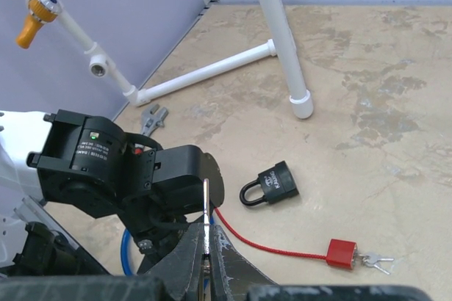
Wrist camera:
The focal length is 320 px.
Teleop here, how wide is the padlock so I can set the jaws in cm? Roughly is fine. Digits only. -> 5
In the real world, how long is the padlock in cm? Roughly is fine. Digits only. -> 9
